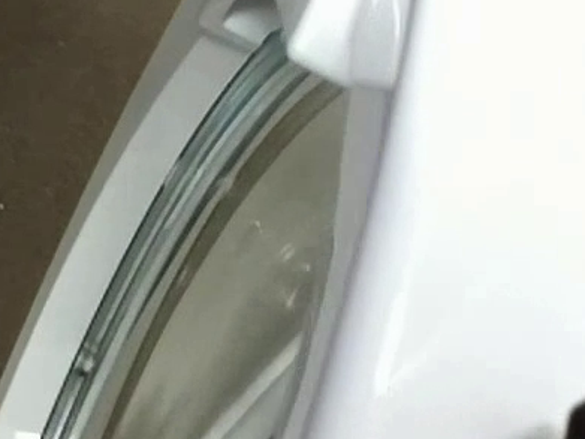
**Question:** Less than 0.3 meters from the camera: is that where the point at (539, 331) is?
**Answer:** yes

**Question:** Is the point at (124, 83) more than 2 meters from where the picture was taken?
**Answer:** no

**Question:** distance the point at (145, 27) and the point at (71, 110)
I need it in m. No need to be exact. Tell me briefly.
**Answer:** Somewhere around 0.08 meters.

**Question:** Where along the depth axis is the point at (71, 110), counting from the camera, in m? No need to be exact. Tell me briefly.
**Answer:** 0.78 meters.

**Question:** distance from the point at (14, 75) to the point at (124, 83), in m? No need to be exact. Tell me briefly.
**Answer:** Somewhere around 0.08 meters.

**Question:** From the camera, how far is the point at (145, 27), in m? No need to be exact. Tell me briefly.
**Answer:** It's about 0.78 meters away.

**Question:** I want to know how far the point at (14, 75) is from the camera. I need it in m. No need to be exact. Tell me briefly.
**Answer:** The point at (14, 75) sits about 0.77 meters away.

